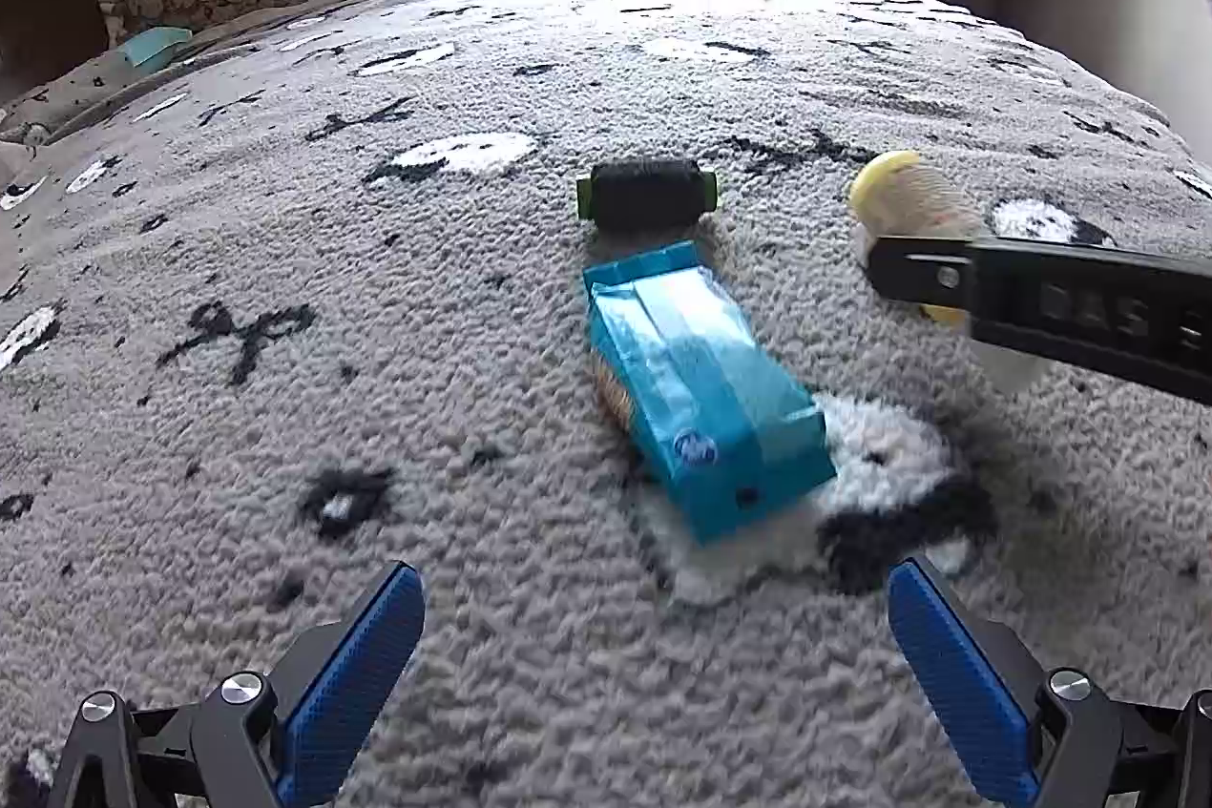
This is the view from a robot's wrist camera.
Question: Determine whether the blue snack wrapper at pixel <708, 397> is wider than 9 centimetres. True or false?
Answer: false

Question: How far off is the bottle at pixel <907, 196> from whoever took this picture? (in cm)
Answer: Around 15.6 centimetres.

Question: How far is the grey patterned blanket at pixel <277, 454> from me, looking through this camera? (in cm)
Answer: Looks like 14.8 centimetres.

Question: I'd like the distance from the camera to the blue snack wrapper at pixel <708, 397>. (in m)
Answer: Estimated at 0.142 metres.

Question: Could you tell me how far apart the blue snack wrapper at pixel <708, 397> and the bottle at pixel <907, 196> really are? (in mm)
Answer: 87 millimetres

